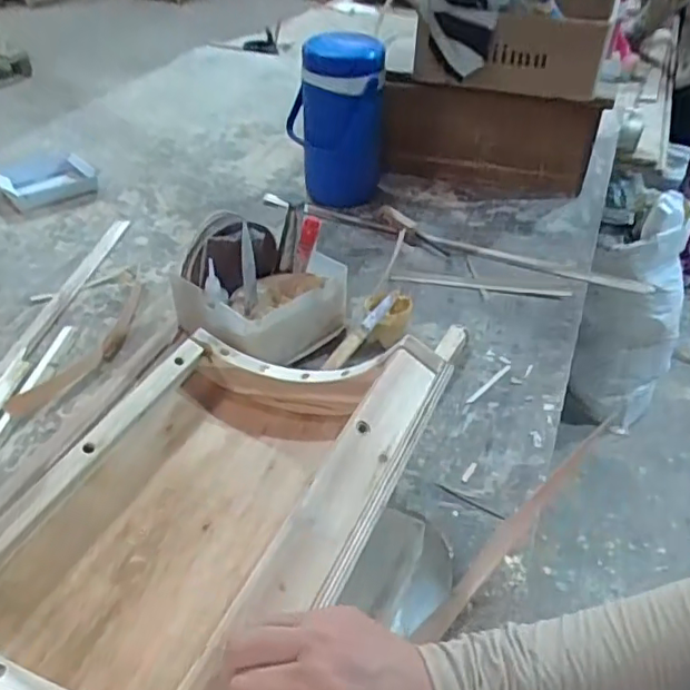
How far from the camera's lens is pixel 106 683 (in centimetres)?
46.8

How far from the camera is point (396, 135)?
3.582 ft

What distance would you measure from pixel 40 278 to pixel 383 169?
55.6 cm

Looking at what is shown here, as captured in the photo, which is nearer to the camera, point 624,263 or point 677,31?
point 624,263

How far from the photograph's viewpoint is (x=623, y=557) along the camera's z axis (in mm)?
1535

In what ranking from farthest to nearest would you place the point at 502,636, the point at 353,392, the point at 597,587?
the point at 597,587 > the point at 353,392 > the point at 502,636

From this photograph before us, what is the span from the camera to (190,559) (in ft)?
1.791

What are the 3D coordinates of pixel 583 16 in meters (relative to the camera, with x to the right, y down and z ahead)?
(0.360, -0.496, 0.992)

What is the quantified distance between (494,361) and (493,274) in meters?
0.180

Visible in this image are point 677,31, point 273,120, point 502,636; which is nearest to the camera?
point 502,636

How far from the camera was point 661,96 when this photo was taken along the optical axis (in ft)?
6.339

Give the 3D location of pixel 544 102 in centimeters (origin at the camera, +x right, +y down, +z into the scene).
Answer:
(31.4, -38.0, 103.2)

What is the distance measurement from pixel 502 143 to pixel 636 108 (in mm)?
811

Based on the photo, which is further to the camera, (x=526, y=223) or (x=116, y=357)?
(x=526, y=223)

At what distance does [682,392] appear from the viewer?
196.1 centimetres

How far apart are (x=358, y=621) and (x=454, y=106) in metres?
0.872

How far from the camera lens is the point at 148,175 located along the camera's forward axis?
3.751 feet

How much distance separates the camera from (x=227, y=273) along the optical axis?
755 millimetres

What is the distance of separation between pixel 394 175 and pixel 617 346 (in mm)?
898

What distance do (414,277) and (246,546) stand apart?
1.579ft

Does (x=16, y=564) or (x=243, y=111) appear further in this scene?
(x=243, y=111)

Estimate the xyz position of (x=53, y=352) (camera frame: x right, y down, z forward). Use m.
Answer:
(-0.347, 0.009, 0.784)

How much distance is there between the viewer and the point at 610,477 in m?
1.691
